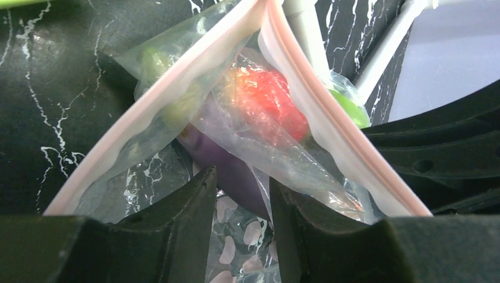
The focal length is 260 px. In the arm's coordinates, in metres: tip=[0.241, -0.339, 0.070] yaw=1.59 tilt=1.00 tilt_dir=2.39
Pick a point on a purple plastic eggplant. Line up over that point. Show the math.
Purple plastic eggplant: pixel (203, 150)
Where the gripper would land: (223, 168)
Gap right in the image: about -0.006 m
Gap up in the image: about 0.011 m
Image right, in the arm's axes = (cos(yaw), sin(yaw)) = (cos(1.59), sin(1.59)) = (-0.019, 1.000)
Image up, in the arm's axes = (-sin(yaw), cos(yaw)) = (-1.000, -0.019)
Move = gap right * image right + gap up * image up = -0.006 * (-0.019, 1.000) + 0.011 * (-1.000, -0.019) = (-0.011, -0.006) m
New position = tip + move = (0.241, -0.339) + (-0.011, -0.006) = (0.230, -0.345) m
Length of the move = sqrt((-0.011)^2 + (-0.006)^2) = 0.013 m
Lined up before the move (within 0.02 m)? 0.013 < 0.02, so yes
